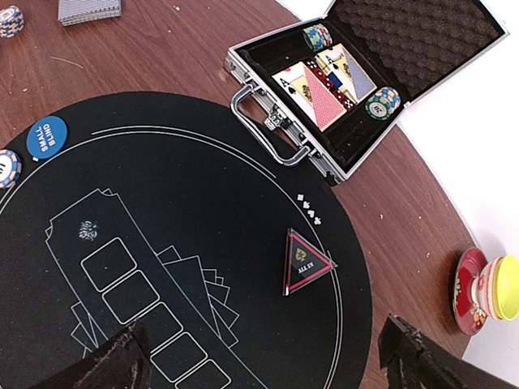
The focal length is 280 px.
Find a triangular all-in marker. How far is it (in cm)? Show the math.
Position in the image: (306, 263)
Endpoints: (283, 285), (314, 246)
Size in the image = sqrt((314 - 283)^2 + (285 - 246)^2) = 50 px
True size: about 5.3 cm
Depth = focal length * true size / size in the image = 280 * 5.3 / 50 = 29.7 cm
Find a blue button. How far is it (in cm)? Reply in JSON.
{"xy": [47, 135], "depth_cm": 21.7}
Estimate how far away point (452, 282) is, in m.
0.37
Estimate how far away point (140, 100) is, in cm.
26.8
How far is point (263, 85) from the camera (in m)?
0.29
